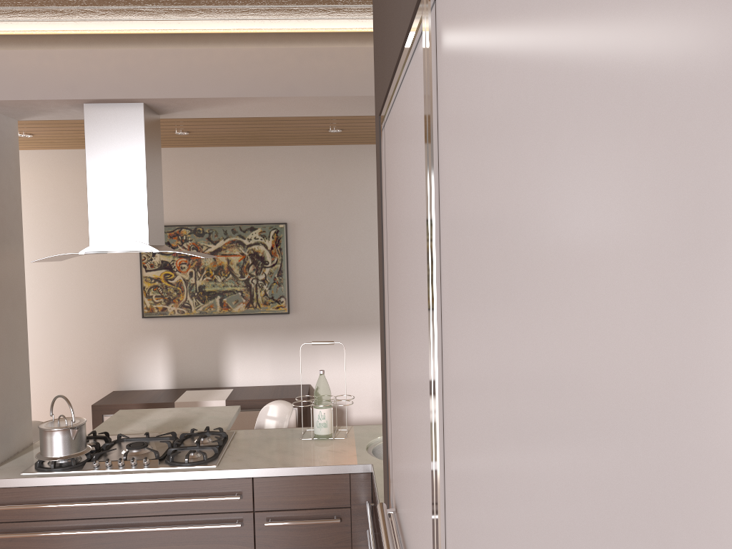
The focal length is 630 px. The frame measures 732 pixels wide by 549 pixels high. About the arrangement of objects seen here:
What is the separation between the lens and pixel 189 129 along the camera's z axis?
4.66 metres

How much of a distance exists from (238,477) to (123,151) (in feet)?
4.72

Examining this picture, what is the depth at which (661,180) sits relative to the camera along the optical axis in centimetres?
19

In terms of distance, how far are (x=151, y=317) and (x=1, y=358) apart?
2.77 meters

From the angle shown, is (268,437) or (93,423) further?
(93,423)

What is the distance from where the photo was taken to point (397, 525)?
44.7 inches

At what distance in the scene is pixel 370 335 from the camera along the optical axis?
563cm

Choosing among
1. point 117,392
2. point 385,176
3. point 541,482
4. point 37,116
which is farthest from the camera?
point 117,392

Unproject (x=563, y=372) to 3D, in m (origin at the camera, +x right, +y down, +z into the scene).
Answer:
(0.09, 0.04, 0.28)

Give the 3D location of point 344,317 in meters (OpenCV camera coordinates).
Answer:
(-0.19, 0.38, 5.62)

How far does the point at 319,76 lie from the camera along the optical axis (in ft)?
8.60

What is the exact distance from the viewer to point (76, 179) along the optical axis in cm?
545

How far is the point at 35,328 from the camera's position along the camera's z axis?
216 inches

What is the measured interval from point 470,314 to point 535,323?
0.15 m

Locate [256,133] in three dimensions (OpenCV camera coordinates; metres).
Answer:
(-0.84, -1.09, 4.90)

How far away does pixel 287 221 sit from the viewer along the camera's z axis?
18.2 ft

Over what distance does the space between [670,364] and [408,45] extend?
24.5 inches

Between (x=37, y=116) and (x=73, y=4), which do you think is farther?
(x=37, y=116)

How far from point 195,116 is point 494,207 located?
280 centimetres

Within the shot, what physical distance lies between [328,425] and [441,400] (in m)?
2.45

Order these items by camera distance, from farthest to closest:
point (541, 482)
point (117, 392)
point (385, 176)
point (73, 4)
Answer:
point (117, 392), point (73, 4), point (385, 176), point (541, 482)

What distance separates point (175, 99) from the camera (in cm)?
262

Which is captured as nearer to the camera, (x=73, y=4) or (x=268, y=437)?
(x=73, y=4)
